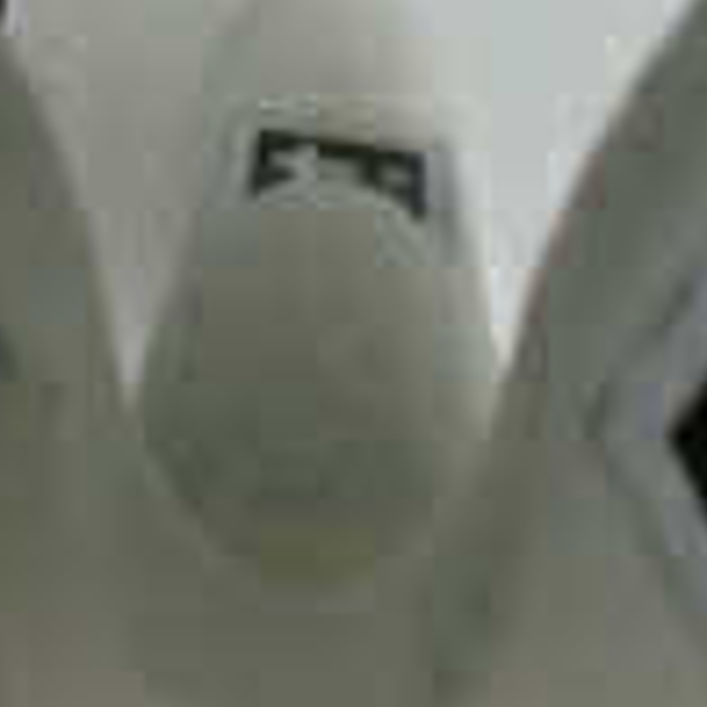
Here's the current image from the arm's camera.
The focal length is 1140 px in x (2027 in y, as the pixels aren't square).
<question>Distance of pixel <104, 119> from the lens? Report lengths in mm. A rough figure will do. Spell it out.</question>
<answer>One hundred seventy-one millimetres.</answer>
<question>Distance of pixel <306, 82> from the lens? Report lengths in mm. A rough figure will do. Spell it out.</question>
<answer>One hundred forty-five millimetres.</answer>
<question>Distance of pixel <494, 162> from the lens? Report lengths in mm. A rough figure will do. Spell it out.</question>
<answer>One hundred seventy-three millimetres.</answer>
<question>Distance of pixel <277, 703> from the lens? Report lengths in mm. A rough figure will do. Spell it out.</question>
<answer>Sixty-seven millimetres.</answer>
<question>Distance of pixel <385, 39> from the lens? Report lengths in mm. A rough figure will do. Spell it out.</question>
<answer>One hundred fifty-seven millimetres.</answer>
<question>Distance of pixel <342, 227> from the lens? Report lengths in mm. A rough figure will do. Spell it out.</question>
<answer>One hundred six millimetres.</answer>
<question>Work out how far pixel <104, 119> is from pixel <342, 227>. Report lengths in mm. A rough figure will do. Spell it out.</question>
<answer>Seventy-seven millimetres.</answer>
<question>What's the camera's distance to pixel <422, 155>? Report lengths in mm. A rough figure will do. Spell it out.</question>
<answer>One hundred thirty-six millimetres.</answer>
